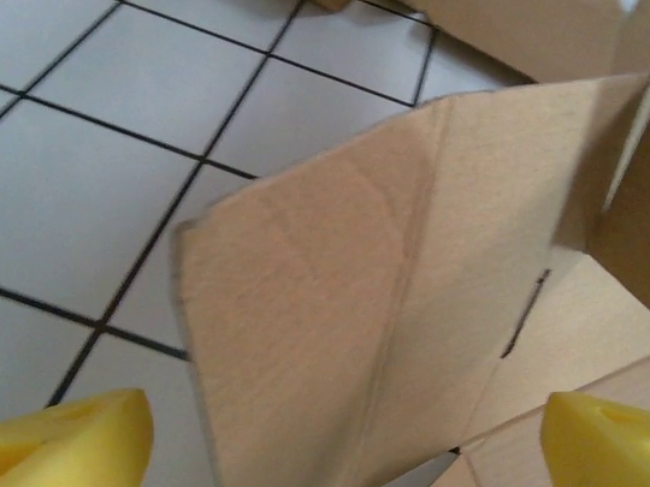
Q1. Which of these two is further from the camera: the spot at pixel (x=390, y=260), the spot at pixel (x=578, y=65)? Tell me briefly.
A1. The spot at pixel (x=578, y=65) is farther.

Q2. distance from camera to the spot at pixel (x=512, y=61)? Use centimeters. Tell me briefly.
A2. I'd say 34.6 cm.

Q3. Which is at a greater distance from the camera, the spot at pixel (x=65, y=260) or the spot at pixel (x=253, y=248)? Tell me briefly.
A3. The spot at pixel (x=65, y=260) lies farther out.

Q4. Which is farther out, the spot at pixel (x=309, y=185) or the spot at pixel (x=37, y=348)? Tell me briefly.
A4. The spot at pixel (x=37, y=348), by depth.

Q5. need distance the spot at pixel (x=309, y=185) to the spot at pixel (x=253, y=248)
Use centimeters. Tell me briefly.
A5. About 1.1 cm.

